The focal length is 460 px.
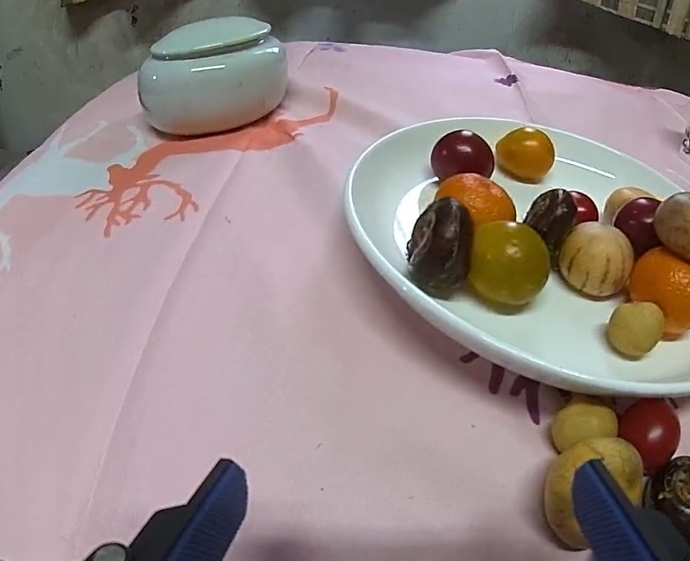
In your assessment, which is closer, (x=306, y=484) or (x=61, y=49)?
(x=306, y=484)

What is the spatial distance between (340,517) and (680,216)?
0.201 metres

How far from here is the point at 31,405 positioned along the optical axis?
17.1cm

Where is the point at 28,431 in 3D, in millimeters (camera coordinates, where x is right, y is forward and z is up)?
(-144, 162, -60)

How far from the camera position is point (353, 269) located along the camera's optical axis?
0.791 feet

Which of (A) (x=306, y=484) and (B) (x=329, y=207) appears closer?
(A) (x=306, y=484)

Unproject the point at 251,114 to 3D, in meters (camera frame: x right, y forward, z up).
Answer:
(-0.083, 0.374, 0.143)

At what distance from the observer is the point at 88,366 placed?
18.9cm

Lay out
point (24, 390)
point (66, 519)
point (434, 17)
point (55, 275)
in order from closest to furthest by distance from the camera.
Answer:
point (66, 519), point (24, 390), point (55, 275), point (434, 17)

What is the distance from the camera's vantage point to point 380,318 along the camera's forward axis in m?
0.217

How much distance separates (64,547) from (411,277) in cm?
19.1

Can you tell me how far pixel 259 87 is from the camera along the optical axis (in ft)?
1.191

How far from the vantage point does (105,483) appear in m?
0.151

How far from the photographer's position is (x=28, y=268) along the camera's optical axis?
23.7 centimetres

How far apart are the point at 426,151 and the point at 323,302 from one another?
14.4 cm

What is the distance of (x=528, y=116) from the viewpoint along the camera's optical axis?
0.406 metres

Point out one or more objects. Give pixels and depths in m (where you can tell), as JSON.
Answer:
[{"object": "pale lidded jar", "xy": [213, 75], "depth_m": 0.337}, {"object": "large yellow fruit", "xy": [566, 492]}, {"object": "white oval plate", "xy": [558, 357]}]

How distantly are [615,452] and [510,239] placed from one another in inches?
4.16
